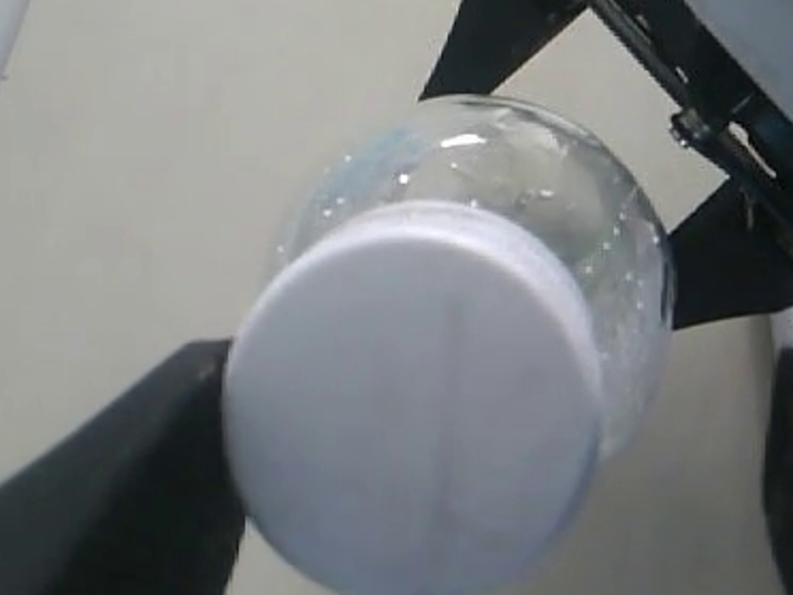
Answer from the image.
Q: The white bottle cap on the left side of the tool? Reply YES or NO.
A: YES.
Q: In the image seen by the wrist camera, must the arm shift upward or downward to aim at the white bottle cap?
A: up
